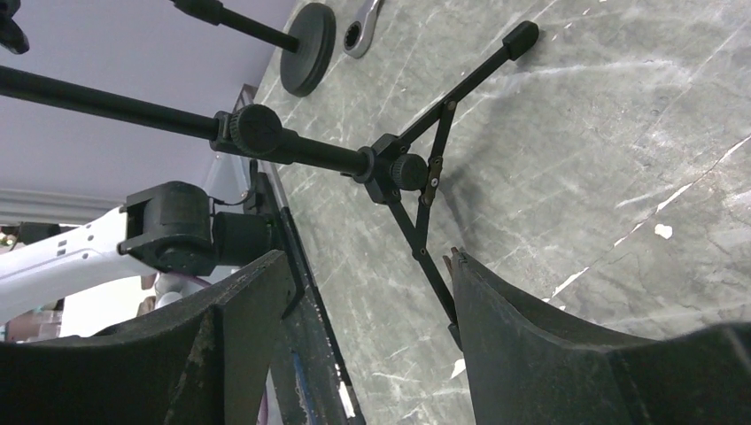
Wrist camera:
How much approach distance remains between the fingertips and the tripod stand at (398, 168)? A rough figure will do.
8 cm
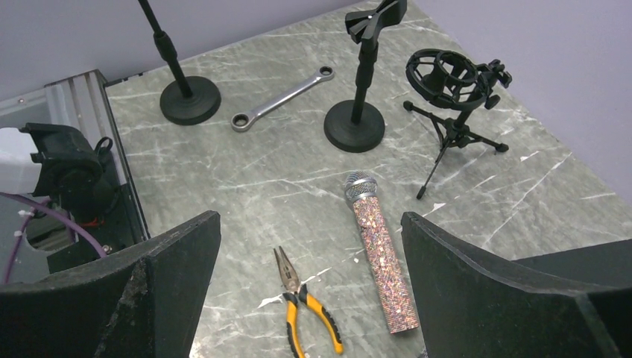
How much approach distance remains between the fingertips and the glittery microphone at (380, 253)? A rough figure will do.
12 cm
